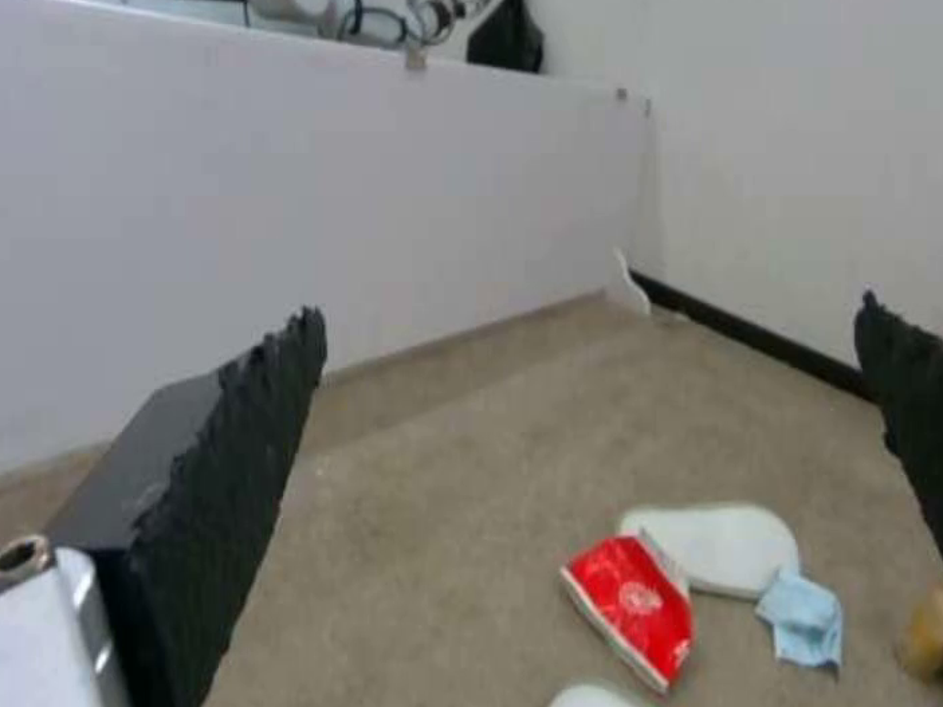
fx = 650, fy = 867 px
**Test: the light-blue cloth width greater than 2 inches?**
yes

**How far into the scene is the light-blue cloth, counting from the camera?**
around 31.1 inches

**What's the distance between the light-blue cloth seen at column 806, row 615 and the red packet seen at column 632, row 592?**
around 8.8 inches

